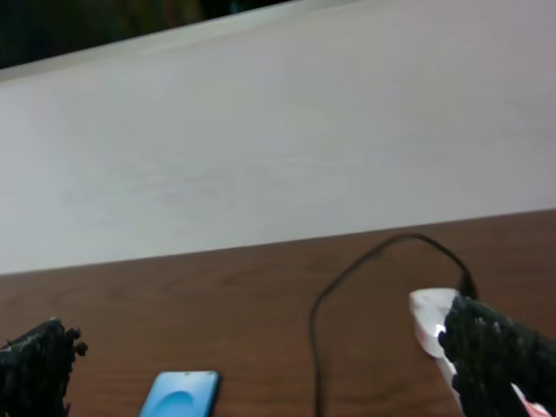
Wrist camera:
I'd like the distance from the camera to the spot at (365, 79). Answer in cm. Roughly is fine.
56 centimetres

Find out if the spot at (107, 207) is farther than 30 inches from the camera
no

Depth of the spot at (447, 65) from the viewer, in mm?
551 millimetres

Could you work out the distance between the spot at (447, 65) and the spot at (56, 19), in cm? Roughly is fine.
65 centimetres

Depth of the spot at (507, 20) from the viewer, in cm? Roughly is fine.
53 centimetres

